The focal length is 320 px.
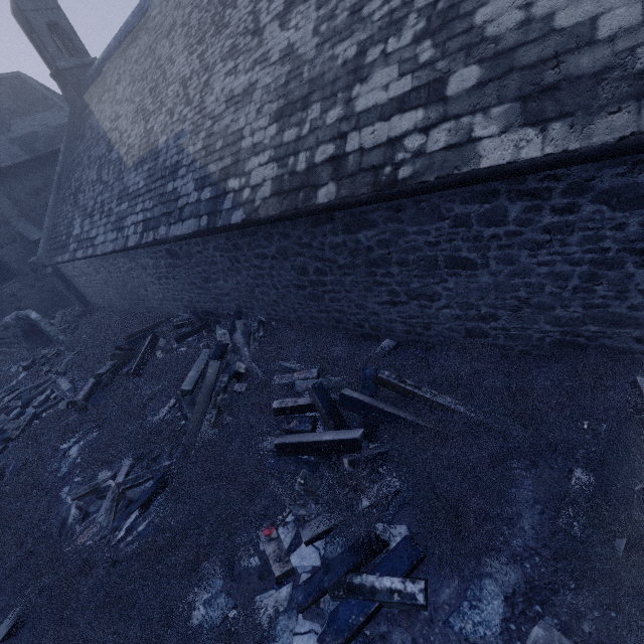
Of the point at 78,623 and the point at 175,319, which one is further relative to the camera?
the point at 175,319

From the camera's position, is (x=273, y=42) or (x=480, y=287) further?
(x=273, y=42)

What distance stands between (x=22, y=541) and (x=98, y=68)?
58.3 feet

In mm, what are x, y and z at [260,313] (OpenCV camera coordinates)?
(-1504, -208, 7828)

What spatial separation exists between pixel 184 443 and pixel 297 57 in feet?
22.1

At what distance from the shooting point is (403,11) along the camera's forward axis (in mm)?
4109

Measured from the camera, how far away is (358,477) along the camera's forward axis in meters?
3.73

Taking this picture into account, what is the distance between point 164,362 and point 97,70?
14722 mm

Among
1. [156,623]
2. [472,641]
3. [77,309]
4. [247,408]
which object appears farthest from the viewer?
[77,309]

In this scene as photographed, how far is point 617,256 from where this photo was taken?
10.6ft

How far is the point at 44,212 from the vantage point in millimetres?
17234

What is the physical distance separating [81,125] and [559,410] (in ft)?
65.8

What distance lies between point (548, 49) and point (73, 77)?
66.9 feet

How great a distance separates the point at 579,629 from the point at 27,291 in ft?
74.2

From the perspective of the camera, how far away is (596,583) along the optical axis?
8.53 feet

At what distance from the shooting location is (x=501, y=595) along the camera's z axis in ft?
9.18

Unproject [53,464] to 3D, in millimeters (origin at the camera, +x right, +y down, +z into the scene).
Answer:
(-5345, 2838, 6418)

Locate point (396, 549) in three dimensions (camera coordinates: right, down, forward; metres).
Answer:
(0.76, 2.31, 3.26)

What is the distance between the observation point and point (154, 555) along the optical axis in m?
4.10

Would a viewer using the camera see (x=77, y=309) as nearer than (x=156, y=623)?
No

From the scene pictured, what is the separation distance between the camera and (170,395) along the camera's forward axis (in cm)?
686

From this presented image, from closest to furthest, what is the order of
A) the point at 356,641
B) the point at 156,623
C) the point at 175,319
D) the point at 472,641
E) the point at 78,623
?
the point at 472,641 → the point at 356,641 → the point at 156,623 → the point at 78,623 → the point at 175,319

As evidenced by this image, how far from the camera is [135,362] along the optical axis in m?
8.65
